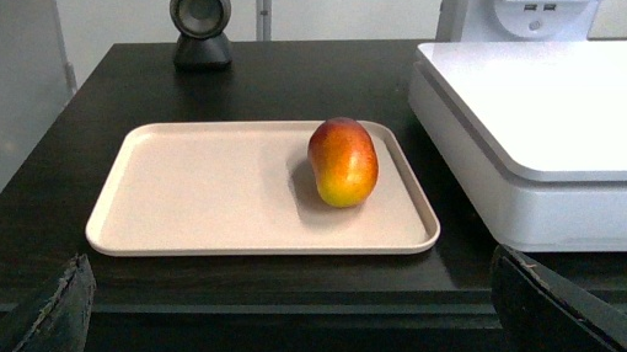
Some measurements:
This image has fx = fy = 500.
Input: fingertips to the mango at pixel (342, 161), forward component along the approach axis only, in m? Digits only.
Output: 0.296
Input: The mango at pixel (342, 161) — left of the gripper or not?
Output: Nope.
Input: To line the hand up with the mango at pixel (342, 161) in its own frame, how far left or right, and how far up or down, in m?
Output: 0.079 right, then 0.160 down
